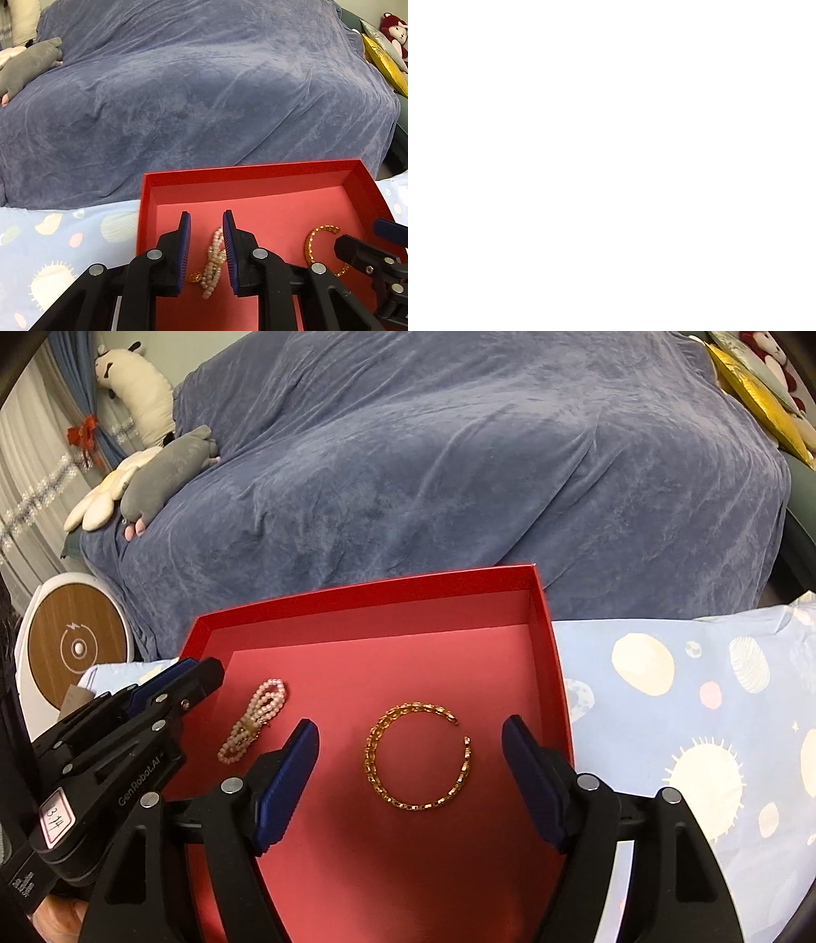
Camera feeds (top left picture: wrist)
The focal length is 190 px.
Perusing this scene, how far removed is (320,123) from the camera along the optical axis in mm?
590

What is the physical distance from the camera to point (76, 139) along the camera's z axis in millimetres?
541

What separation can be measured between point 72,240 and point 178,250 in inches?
5.85

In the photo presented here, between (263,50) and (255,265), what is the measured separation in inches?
32.86

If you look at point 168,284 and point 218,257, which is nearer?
point 168,284

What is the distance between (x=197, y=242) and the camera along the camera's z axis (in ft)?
0.550

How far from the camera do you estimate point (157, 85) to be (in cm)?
50.1

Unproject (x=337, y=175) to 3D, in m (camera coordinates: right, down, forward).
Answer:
(0.158, 0.011, 0.187)

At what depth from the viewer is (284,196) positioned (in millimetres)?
200

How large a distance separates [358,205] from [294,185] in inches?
3.66

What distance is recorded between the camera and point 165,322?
114 mm

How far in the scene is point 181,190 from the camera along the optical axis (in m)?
0.181

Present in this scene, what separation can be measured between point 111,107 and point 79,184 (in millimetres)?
351

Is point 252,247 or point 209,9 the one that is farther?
point 209,9

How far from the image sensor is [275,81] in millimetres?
529

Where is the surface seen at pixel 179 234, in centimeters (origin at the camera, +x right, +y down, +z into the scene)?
(-1.3, 3.6, 9.6)

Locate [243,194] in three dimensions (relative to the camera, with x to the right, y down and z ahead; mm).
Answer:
(40, 29, 191)

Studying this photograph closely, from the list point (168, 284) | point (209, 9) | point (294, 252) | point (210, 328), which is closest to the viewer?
point (168, 284)

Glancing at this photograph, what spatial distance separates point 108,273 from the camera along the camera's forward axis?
0.066 metres

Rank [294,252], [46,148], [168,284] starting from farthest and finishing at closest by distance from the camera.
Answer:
[46,148], [294,252], [168,284]

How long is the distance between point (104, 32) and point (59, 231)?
0.958 meters

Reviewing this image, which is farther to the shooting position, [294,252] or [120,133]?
[120,133]

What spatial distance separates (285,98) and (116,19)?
862 mm
